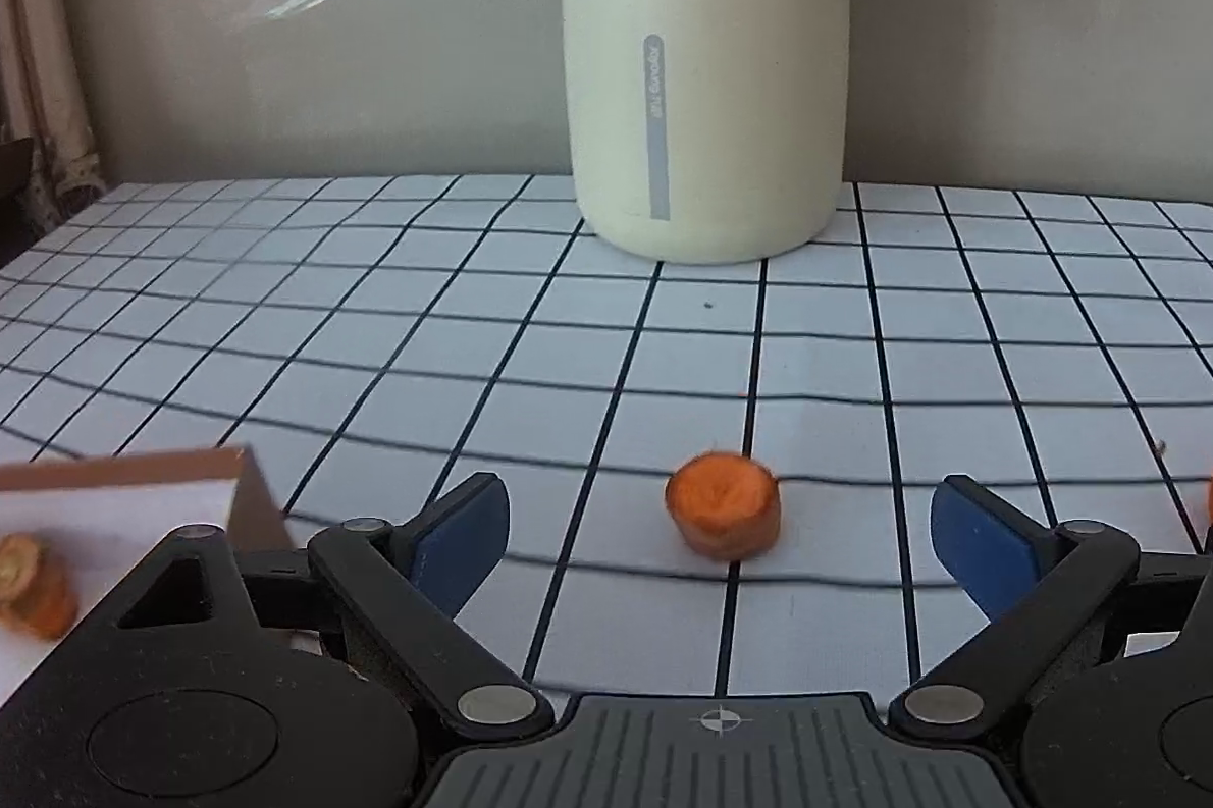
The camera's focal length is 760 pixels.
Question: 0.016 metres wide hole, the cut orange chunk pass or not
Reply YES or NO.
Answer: NO

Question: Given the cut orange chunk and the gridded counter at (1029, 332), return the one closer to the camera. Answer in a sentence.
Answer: The cut orange chunk sits closer.

